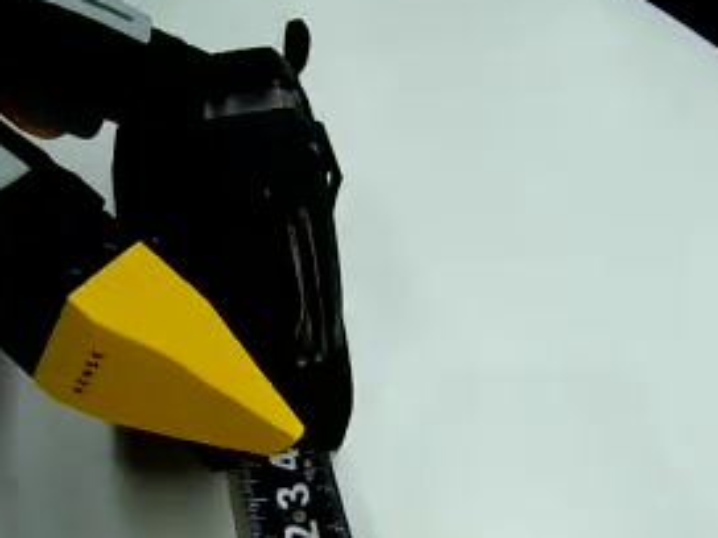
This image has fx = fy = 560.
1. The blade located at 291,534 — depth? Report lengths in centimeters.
approx. 12.4 cm
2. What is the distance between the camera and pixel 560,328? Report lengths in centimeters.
approx. 17.9 cm
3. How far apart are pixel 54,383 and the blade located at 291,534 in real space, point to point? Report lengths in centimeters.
approx. 6.7 cm
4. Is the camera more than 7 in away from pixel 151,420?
no
